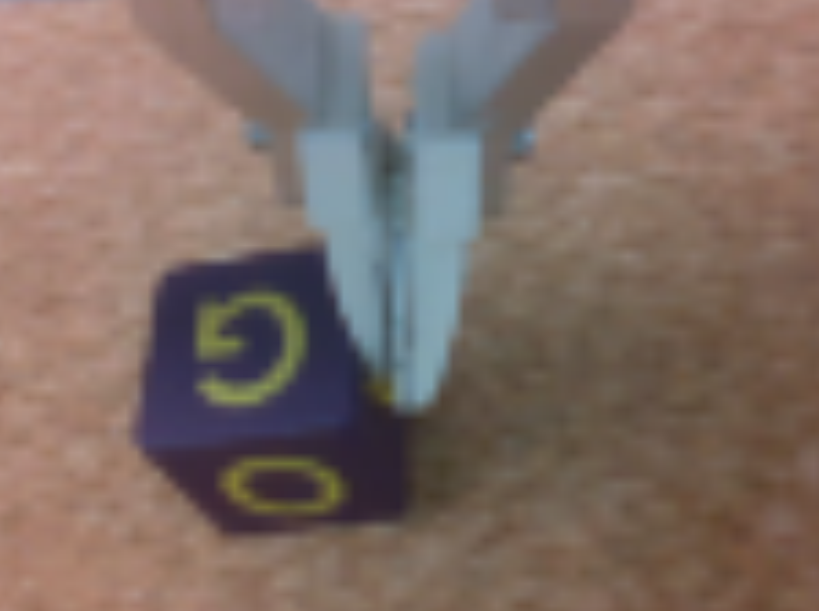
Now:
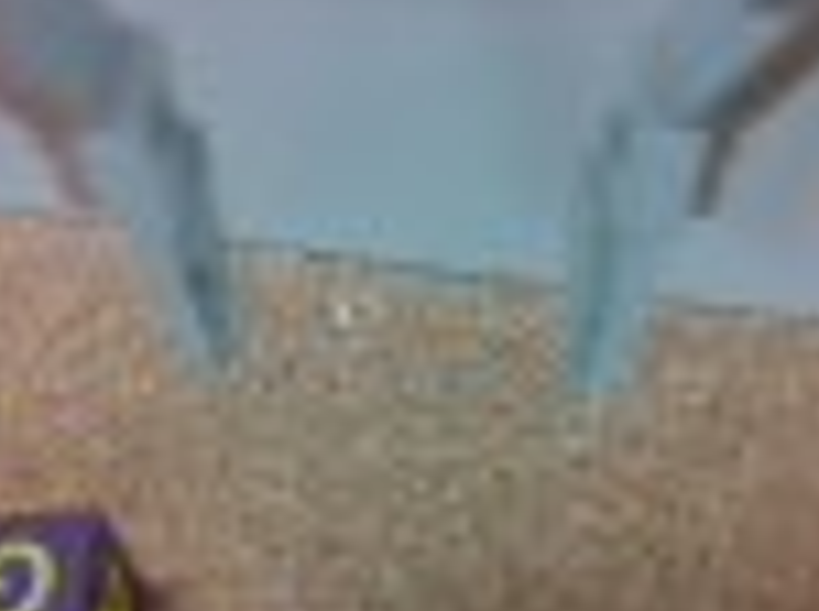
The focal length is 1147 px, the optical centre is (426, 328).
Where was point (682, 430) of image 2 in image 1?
[696, 63]
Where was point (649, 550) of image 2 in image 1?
[692, 201]
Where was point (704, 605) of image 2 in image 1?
[773, 244]
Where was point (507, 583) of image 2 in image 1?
[530, 278]
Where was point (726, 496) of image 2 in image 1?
[767, 120]
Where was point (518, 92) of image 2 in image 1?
out of view
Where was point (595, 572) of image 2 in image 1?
[632, 241]
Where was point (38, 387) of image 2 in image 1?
out of view
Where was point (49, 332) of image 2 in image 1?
out of view
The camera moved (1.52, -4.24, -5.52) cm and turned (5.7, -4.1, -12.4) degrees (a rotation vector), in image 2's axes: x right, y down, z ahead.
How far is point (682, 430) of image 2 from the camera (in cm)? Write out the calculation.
Match in image 1: (696, 63)
Lens distortion: small
Without the rotation = (696, 63) rotated by (-5.7, 4.1, 12.4) degrees = (818, 249)
Disparity in y = 249 − 430 = -181 px
Pixels from centre = 249 − 328 = -79 px
Depth = (focal length × move down − pixels from centre × move ahead) ÷ disparity = (1147 × (-4.24) − (-79) × (-5.52)) ÷ (-181) = (-4863.28 − 436.08) ÷ (-181) = -5299.36 ÷ (-181) = 29.3 cm
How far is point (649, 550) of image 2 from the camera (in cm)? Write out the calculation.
Match in image 1: (692, 201)
Lens distortion: small
Without the rotation = (692, 201) rotated by (-5.7, 4.1, 12.4) degrees = (788, 383)
Disparity in y = 383 − 550 = -167 px
Pixels from centre = 383 − 328 = 55 px
Depth = (focal length × move down − pixels from centre × move ahead) ÷ disparity = (1147 × (-4.24) − 55 × (-5.52)) ÷ (-167) = (-4863.28 − (-303.6)) ÷ (-167) = -4559.68 ÷ (-167) = 27.3 cm
